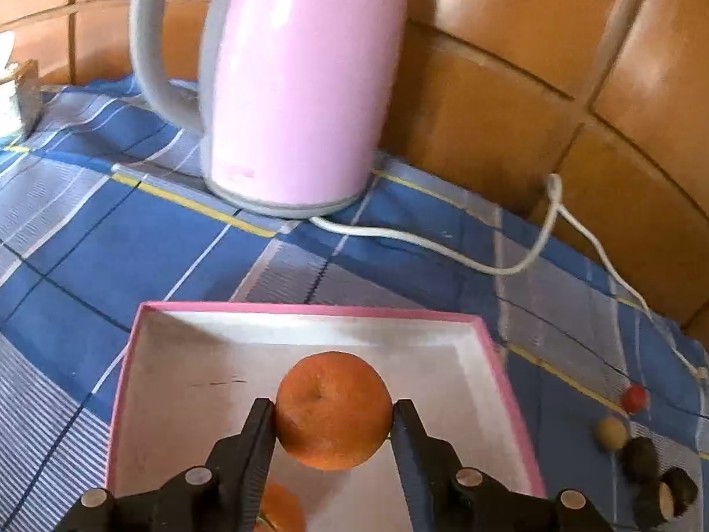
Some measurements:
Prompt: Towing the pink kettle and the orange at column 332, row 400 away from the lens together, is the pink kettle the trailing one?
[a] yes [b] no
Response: b

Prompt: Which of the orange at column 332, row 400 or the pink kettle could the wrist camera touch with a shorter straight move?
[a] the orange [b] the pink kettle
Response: a

